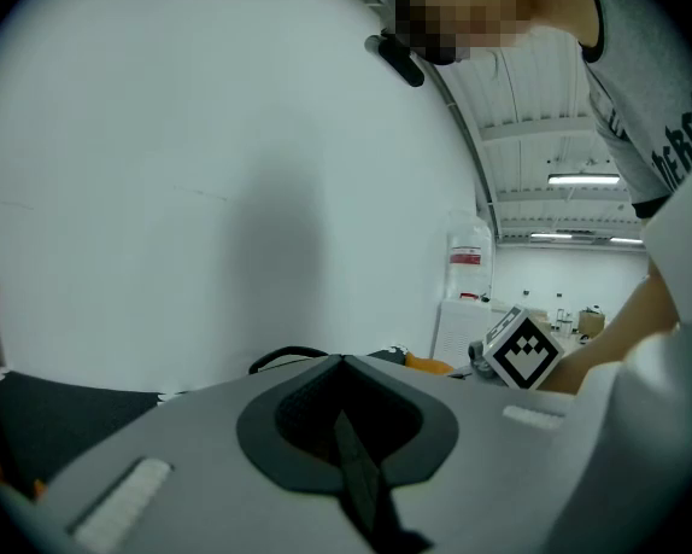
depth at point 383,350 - 605 millimeters
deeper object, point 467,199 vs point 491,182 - Point 491,182
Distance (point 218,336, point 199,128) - 388 millimeters
